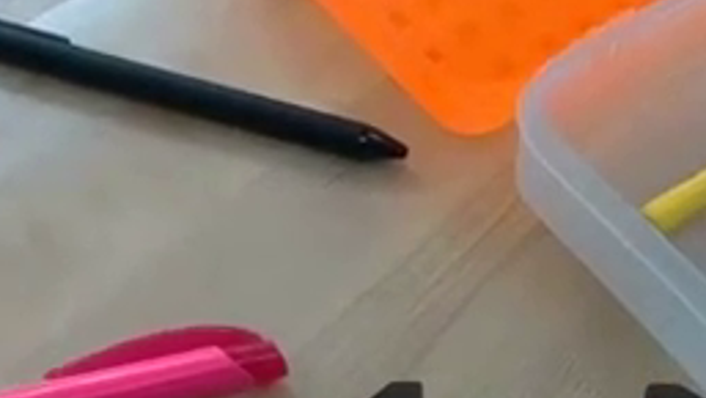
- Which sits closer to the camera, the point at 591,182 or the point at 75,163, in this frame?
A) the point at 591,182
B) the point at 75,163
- A)
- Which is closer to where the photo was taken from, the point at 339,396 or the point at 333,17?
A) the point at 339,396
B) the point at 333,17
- A)
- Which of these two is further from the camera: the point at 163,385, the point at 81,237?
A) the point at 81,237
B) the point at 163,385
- A)
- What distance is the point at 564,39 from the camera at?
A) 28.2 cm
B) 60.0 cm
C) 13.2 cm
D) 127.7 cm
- A)
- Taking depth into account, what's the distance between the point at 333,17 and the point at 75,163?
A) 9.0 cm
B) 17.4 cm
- A)
